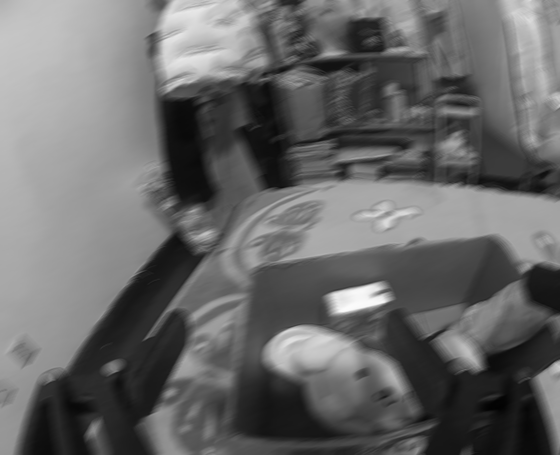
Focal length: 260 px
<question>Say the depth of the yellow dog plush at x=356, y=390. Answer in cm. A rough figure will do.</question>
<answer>13 cm.</answer>
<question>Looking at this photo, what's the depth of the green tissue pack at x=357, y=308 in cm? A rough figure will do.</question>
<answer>20 cm.</answer>
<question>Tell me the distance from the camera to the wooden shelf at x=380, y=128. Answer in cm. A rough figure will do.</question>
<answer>100 cm.</answer>
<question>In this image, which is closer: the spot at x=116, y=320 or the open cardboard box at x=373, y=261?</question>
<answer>The open cardboard box at x=373, y=261.</answer>
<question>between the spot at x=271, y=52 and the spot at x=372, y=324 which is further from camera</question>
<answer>The spot at x=271, y=52.</answer>
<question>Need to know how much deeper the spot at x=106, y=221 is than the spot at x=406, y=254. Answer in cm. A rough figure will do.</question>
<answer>67 cm.</answer>
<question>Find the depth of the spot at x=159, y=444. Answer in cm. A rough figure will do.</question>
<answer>18 cm.</answer>
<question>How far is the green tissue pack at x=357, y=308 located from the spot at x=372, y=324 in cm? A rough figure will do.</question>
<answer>3 cm.</answer>
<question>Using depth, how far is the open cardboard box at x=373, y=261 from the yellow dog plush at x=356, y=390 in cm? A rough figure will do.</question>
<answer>11 cm.</answer>
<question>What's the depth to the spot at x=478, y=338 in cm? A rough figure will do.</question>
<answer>15 cm.</answer>
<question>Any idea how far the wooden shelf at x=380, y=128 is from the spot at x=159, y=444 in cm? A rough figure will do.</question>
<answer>120 cm.</answer>
